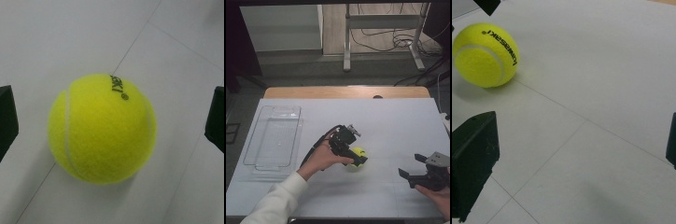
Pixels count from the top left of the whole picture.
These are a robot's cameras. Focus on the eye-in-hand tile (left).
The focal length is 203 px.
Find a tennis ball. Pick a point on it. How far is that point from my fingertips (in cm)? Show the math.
Where the fingertips would meet: at (107, 103), depth ≈ 10.8 cm
Tennis ball: at (102, 128), depth ≈ 9.5 cm
Ahead = object depth - fingertip depth = 9.5 - 10.8 = -1.3 cm
Right of the fingertips ≈ -0.3 cm
Down from the fingertips ≈ 1.2 cm
Straight-line distance = sqrt(ahead^2 + right^2 + down^2) = sqrt((-1.3)^2 + (-0.3)^2 + 1.2^2) = 1.8 cm
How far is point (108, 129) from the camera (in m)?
0.095
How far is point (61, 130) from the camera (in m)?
0.103
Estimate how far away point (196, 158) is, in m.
0.170
